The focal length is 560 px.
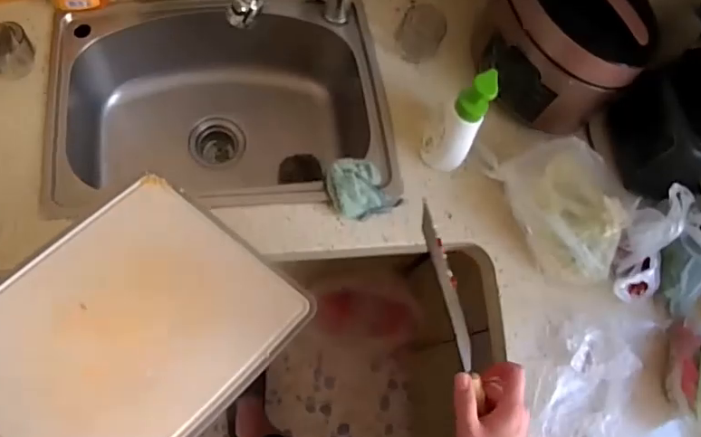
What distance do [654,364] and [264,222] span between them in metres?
0.738

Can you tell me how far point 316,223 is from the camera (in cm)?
83.4

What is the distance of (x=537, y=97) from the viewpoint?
878 mm

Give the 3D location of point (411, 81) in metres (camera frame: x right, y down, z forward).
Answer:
(0.113, -0.234, 0.953)

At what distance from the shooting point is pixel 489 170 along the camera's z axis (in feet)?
2.963

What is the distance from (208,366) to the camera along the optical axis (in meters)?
0.571

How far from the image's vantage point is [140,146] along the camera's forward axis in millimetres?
1040

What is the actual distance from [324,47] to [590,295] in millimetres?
659

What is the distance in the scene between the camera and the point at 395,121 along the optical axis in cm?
91.8

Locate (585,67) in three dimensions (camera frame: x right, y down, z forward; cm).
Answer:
(37.5, -22.6, 78.8)

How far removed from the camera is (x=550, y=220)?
855mm

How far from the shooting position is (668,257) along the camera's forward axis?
3.026 ft

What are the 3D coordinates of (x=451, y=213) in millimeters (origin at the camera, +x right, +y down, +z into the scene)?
(164, -8, 894)

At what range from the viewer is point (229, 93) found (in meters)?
1.066
